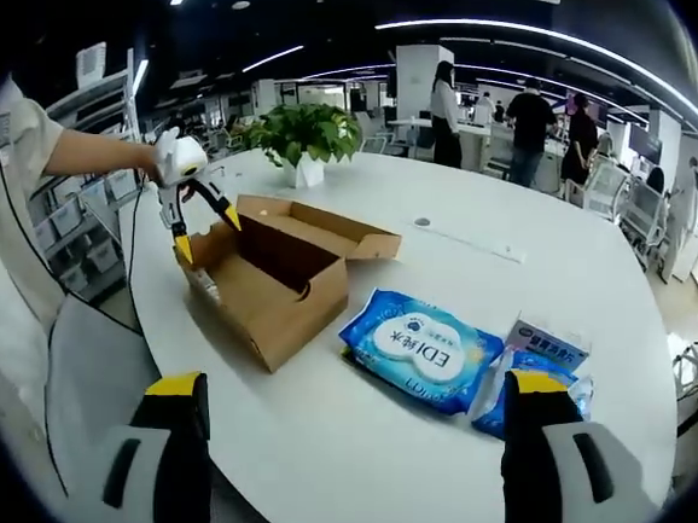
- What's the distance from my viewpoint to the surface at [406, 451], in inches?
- Close to 7.8in.
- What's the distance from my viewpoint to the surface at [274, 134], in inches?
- Close to 27.2in.
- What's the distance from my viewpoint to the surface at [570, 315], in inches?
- Close to 11.9in.
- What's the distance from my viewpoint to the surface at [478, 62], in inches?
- Close to 157.8in.
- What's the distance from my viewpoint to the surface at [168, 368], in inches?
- Close to 11.0in.
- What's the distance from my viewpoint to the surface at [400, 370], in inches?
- Close to 9.7in.
